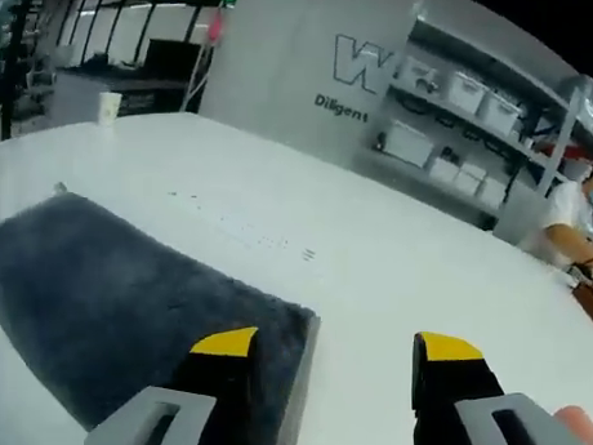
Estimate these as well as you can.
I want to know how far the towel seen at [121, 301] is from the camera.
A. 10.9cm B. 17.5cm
B
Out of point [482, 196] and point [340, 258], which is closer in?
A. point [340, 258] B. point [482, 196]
A
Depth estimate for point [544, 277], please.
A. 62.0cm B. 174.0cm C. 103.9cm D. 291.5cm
A
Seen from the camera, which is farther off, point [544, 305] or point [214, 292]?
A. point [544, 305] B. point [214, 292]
A
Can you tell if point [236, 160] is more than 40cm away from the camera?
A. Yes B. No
A
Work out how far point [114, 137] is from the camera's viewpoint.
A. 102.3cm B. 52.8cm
B
